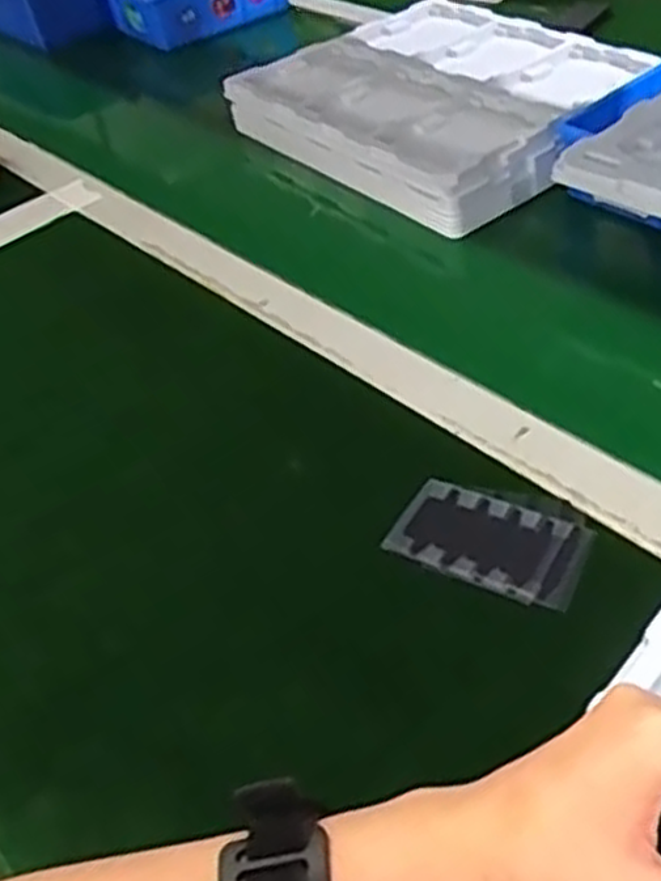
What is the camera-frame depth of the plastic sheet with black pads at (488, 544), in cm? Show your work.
Opposite edges: (405, 508), (582, 572)
Actual size parallel to the image plane ≈ 9.6 cm
Size in the image = √((582 - 405)² + (572 - 508)²) = 188 px
Focal length ≈ 940 px
Depth = focal length · actual size / size in the image = 940 · 9.6 / 188 = 48.0 cm
